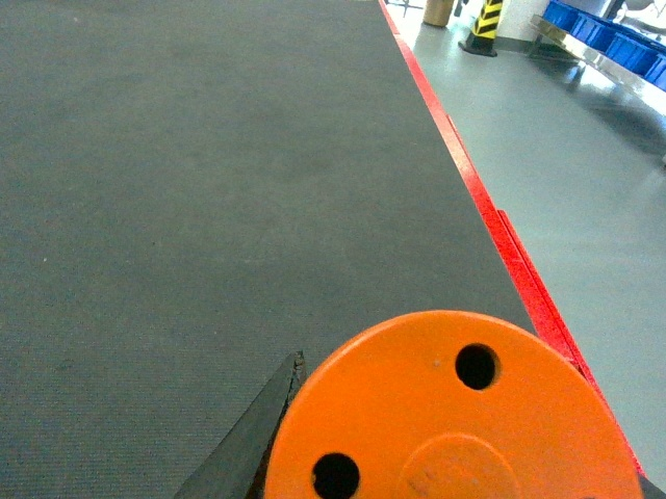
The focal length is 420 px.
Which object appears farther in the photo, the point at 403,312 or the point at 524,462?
the point at 403,312

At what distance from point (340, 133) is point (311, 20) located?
0.547 meters

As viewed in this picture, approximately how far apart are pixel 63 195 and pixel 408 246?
34.8 cm

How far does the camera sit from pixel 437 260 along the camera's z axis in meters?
0.425

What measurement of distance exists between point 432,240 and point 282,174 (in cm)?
19.2

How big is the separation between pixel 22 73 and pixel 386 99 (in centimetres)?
54.3

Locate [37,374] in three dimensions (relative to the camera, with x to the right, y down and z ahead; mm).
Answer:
(-204, 78, 277)

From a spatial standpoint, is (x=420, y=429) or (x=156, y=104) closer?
(x=420, y=429)

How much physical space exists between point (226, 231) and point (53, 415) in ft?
0.667

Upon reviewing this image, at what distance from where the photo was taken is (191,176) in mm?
462

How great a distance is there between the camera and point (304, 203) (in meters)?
0.458

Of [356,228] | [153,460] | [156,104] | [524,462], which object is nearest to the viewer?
[524,462]

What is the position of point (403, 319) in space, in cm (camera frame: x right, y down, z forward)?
(1.0, 1.0, 6.4)

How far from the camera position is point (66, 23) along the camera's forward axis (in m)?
0.739

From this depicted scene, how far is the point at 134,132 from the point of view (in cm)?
51.3

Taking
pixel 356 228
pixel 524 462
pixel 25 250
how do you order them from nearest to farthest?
pixel 524 462 → pixel 25 250 → pixel 356 228

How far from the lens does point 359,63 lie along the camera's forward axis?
81.3cm

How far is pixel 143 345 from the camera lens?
0.303m

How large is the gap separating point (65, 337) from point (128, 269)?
74 millimetres

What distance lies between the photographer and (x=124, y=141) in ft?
1.619

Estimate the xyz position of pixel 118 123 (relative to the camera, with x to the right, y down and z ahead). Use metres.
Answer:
(-0.283, -0.172, 0.523)

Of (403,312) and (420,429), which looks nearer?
(420,429)

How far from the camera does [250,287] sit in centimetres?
35.6
